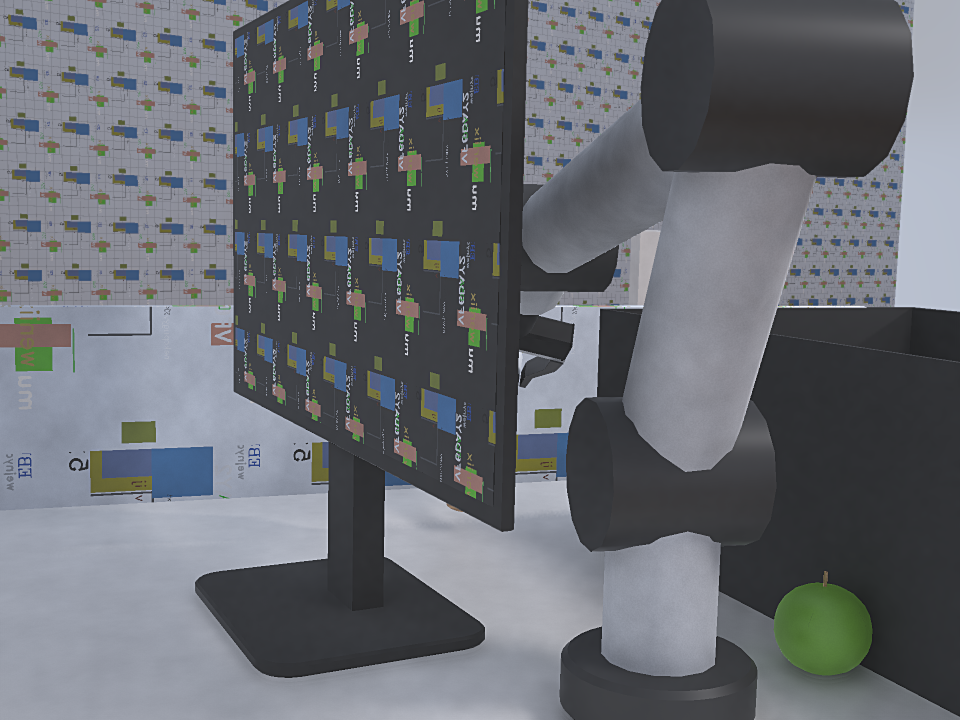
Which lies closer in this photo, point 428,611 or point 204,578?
point 428,611

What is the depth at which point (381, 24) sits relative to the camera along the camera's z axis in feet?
2.394

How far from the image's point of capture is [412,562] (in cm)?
100.3

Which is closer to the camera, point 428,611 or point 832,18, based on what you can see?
point 832,18

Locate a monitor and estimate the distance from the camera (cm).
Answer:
(376, 300), 75.2 cm

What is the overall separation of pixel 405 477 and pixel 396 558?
313 mm

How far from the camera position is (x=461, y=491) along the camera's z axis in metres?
0.646

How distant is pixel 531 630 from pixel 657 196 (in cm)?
35.0

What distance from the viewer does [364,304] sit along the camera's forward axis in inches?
30.40

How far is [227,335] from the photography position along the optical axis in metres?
1.202

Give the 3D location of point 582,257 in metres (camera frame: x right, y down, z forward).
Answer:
(0.078, -0.078, 0.860)

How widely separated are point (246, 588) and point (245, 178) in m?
0.373

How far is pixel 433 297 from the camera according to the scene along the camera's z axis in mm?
671

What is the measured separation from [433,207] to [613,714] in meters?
0.314

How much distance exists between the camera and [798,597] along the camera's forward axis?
0.761 meters

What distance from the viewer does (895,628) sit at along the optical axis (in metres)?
0.753

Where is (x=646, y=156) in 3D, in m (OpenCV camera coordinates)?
(0.094, -0.115, 0.636)

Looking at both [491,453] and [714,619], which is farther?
[714,619]
